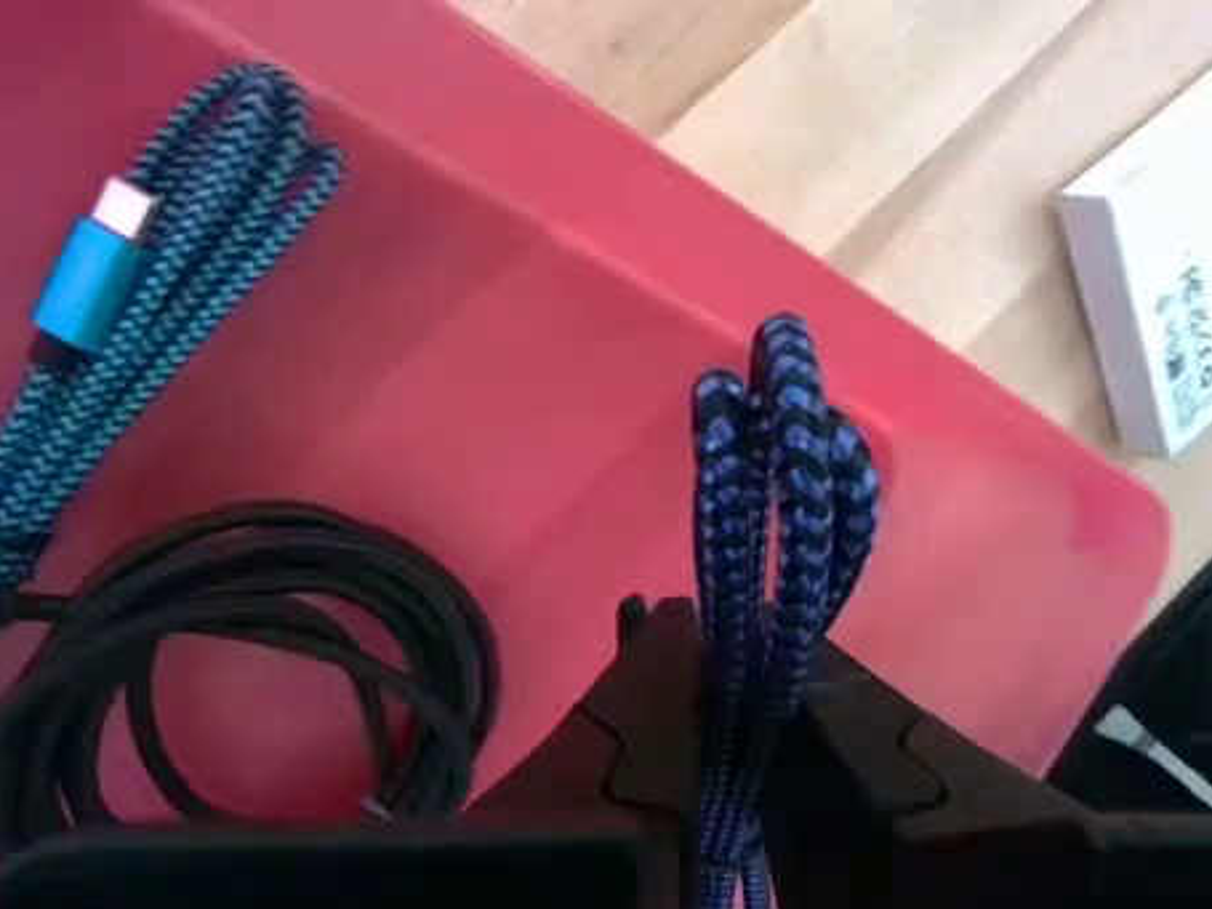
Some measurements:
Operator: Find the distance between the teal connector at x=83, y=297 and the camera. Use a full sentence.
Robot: The distance between the lens and the teal connector at x=83, y=297 is 12.0 cm.
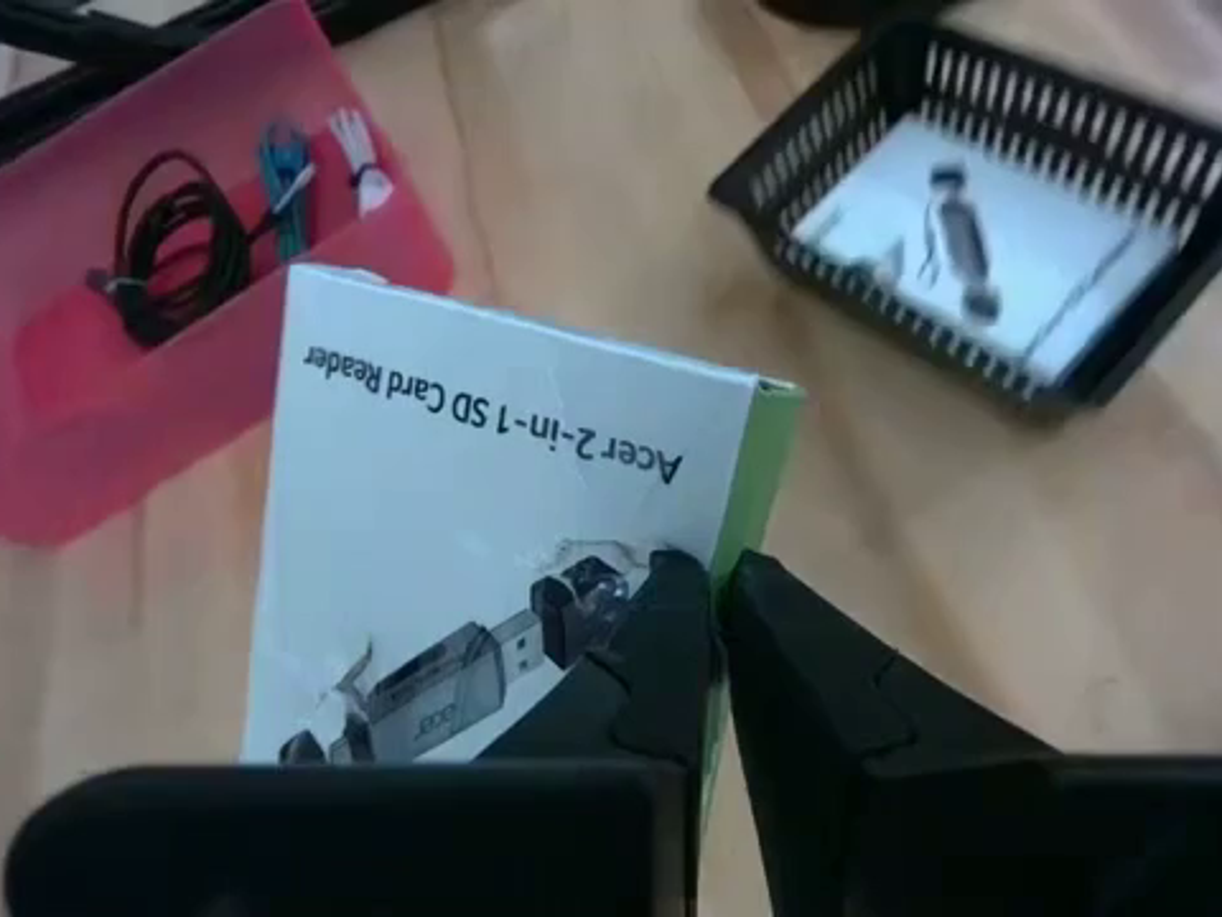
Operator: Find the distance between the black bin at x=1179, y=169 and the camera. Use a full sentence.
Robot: The distance between the lens and the black bin at x=1179, y=169 is 27.7 cm.
